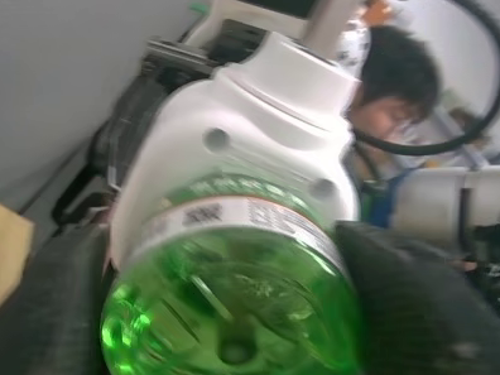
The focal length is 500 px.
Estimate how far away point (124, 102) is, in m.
0.195
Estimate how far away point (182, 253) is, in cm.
7.8
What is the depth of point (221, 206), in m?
0.082
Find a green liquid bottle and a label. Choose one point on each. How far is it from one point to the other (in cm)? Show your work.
Green liquid bottle: pixel (230, 326), depth ≈ 8.3 cm
Label: pixel (211, 212), depth ≈ 8.1 cm
Difference in the image plane ≈ 1.9 cm
Depth difference = 8.3 − 8.1 = 0.2 cm
Distance = √(difference in the image plane² + depth difference²) = √(1.9² + 0.2²) = 1.9 cm
